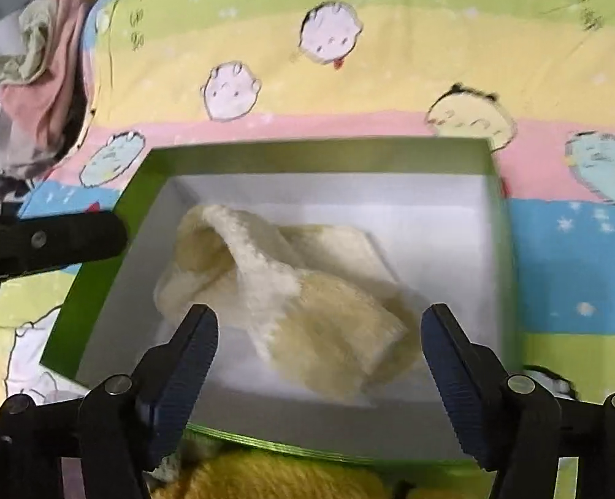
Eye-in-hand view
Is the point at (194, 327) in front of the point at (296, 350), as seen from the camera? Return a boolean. true
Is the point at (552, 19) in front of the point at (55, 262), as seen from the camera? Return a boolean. false
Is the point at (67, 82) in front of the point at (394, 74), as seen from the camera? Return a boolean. false
